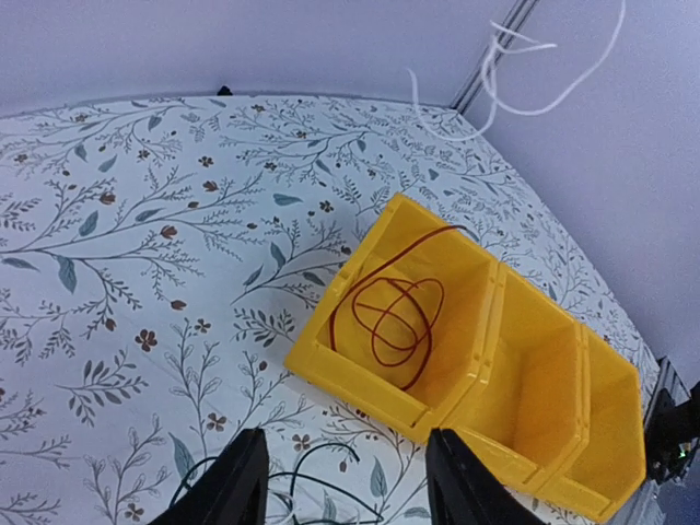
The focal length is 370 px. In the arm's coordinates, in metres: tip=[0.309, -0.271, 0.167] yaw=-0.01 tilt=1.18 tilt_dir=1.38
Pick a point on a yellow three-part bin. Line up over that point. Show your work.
Yellow three-part bin: at (536, 393)
Where the gripper would land: (247, 483)
Error right in the picture ~ 0.266 m
Error up in the picture ~ 0.084 m
Picture right, in the arm's axes = (cos(yaw), sin(yaw)) = (cos(-0.01), sin(-0.01)) = (1.000, -0.010)
Picture up, in the arm's axes = (-sin(yaw), cos(yaw)) = (0.010, 1.000)
Move = error right * picture right + error up * picture up = 0.266 * (1.000, -0.010) + 0.084 * (0.010, 1.000) = (0.267, 0.081) m
New position = tip + move = (0.309, -0.271) + (0.267, 0.081) = (0.576, -0.190) m
Length of the move = sqrt(0.267**2 + 0.081**2) = 0.279 m
Lined up already (within 0.02 m)? 0.279 >= 0.02, so no
